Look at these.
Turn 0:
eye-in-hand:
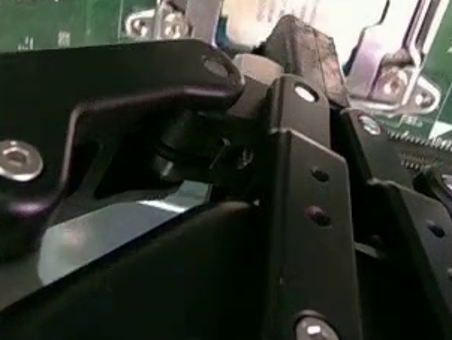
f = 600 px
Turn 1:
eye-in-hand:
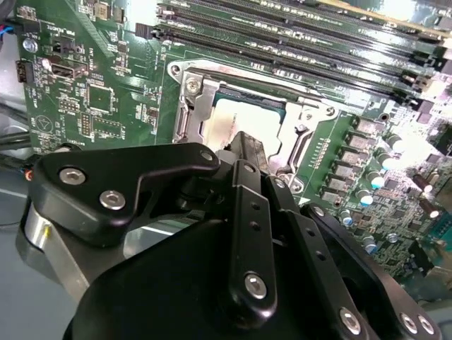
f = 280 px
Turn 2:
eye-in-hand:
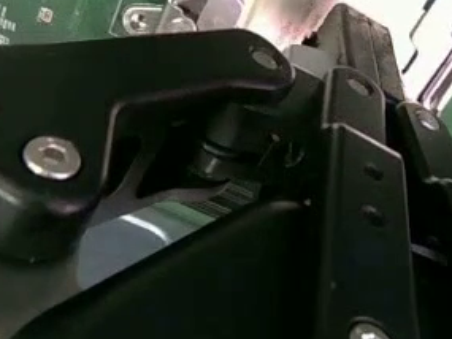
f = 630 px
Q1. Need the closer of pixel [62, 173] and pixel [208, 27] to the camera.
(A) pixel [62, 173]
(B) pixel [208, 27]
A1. (A) pixel [62, 173]

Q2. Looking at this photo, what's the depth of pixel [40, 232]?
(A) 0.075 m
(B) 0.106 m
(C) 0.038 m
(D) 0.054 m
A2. (A) 0.075 m

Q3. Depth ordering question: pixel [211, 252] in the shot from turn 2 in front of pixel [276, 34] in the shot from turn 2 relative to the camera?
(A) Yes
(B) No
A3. (A) Yes

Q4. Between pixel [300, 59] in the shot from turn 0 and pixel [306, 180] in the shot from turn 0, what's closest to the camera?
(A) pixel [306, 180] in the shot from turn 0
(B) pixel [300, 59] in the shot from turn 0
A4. (A) pixel [306, 180] in the shot from turn 0

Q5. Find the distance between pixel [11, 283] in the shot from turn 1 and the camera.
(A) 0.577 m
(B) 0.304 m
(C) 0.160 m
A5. (C) 0.160 m

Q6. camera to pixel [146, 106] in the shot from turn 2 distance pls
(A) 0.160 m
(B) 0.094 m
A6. (B) 0.094 m

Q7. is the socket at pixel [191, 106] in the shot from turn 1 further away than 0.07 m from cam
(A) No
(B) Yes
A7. (B) Yes

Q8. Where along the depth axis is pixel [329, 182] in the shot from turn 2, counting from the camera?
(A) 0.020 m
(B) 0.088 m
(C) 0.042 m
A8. (B) 0.088 m

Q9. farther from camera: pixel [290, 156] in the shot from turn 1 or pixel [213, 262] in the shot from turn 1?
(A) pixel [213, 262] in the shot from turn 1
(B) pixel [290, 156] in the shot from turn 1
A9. (B) pixel [290, 156] in the shot from turn 1

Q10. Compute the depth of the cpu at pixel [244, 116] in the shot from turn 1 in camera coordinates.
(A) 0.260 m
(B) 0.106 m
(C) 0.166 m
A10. (C) 0.166 m

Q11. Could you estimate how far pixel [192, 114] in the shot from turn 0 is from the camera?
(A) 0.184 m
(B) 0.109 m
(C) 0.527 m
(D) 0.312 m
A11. (B) 0.109 m

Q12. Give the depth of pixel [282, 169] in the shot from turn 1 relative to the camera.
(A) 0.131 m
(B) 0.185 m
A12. (B) 0.185 m

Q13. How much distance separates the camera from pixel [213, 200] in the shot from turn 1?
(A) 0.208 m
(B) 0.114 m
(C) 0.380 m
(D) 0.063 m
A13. (B) 0.114 m

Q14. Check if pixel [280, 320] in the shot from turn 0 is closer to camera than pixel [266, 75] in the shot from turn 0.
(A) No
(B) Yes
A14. (B) Yes

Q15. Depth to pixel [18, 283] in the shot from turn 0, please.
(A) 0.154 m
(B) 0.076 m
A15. (B) 0.076 m

